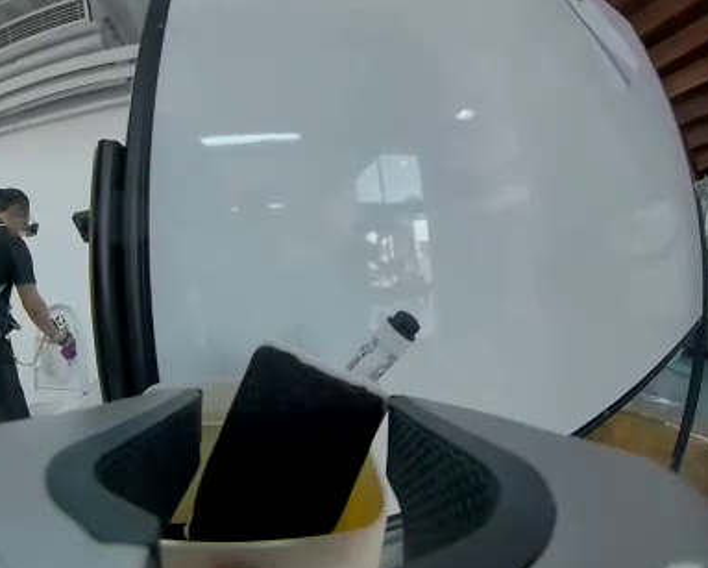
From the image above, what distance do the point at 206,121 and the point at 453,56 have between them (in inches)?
9.79

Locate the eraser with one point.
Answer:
(285, 437)

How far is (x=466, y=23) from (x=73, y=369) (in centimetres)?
216.2

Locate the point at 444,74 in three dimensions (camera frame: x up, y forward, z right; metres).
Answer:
(0.193, 0.225, 0.094)

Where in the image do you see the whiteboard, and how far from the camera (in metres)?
(476, 124), 0.234 metres

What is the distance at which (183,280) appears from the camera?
0.16 metres

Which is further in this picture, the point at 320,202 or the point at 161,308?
the point at 320,202

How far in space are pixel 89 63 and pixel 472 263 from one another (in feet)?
7.90

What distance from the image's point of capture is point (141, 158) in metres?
0.14

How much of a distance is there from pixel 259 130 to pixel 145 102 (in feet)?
0.30

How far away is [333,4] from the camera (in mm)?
190

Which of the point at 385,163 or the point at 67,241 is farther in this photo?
the point at 67,241

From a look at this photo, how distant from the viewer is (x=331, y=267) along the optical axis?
0.19m

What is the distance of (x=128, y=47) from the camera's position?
41.93 inches

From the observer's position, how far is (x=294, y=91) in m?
0.18

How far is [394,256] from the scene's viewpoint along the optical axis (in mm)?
204

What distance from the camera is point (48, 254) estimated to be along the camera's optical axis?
1302 millimetres

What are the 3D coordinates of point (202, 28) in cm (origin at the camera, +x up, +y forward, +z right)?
(21.1, 15.2, -11.4)
